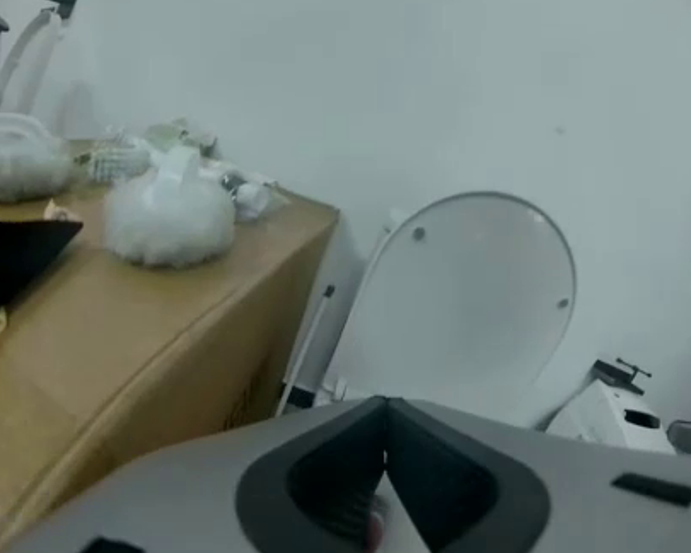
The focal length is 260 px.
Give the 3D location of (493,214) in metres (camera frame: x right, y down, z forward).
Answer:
(0.205, -0.088, 0.317)

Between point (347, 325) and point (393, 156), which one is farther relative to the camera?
point (393, 156)

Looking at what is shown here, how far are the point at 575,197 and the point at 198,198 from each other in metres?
0.738

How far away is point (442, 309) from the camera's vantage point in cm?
36.5

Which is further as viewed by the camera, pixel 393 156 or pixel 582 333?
pixel 582 333

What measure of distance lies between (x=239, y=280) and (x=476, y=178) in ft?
1.678

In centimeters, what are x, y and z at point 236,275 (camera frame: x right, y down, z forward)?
(-9.6, -0.1, 22.2)

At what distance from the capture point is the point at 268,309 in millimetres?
304

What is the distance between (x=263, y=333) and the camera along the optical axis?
0.325 m

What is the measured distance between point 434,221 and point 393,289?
0.367 feet

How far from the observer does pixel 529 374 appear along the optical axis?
0.376 metres

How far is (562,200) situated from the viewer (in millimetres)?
477

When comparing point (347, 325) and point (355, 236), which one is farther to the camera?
point (355, 236)

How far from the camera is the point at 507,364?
0.378 meters

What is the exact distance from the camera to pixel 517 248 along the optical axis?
32.5 cm

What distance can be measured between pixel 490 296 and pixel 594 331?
626 millimetres

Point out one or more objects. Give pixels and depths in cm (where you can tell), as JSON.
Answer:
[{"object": "cardboard box", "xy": [106, 337]}, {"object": "toilet seat", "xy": [471, 299], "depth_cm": 35.5}, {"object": "white wall", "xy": [429, 29]}]

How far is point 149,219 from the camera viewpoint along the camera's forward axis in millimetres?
170
